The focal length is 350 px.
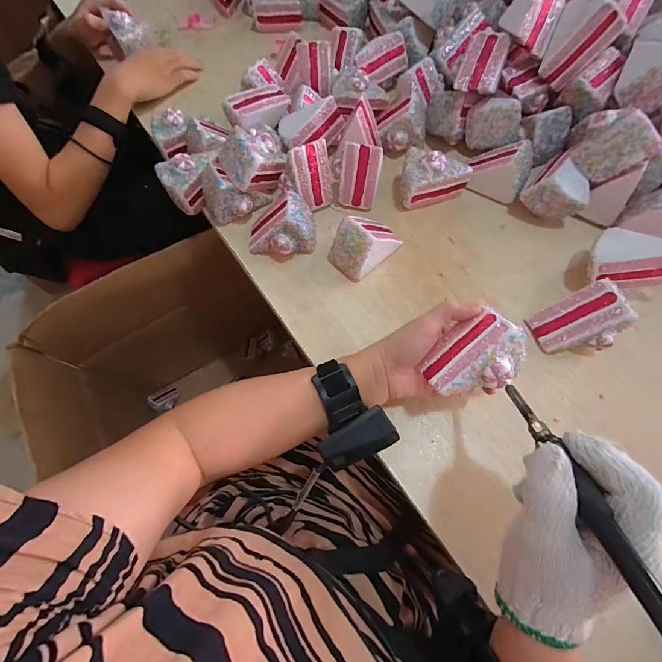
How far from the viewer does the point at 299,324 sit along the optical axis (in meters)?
0.43

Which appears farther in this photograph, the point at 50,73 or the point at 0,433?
the point at 0,433

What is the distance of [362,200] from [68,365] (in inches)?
30.93

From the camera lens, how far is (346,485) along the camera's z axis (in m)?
0.50

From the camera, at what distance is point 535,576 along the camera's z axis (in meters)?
0.21

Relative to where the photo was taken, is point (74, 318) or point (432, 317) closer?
point (432, 317)

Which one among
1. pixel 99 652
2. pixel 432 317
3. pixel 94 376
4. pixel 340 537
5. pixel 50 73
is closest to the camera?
pixel 99 652

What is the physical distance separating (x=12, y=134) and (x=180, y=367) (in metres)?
0.78

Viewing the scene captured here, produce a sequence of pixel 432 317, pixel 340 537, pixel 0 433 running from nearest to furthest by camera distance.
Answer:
pixel 432 317
pixel 340 537
pixel 0 433

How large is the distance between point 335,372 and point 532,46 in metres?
0.48

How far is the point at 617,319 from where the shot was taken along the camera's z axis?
359mm

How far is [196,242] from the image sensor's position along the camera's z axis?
2.504 feet

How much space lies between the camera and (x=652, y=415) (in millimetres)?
375

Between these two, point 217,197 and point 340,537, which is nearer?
point 340,537

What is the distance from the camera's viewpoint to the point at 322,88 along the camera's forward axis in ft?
1.75

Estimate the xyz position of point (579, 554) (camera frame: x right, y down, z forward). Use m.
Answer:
(0.145, 0.131, 0.202)

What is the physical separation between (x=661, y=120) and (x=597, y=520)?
542 millimetres

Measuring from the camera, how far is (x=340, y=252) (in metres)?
0.43

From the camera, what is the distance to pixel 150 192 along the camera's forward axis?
70.8cm

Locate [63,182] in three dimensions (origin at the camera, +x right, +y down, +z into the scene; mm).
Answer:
(-415, -229, 534)

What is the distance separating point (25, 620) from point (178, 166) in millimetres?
464

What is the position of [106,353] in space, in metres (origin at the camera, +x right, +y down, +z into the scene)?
(-0.584, 0.059, 0.894)

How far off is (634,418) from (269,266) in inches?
17.96
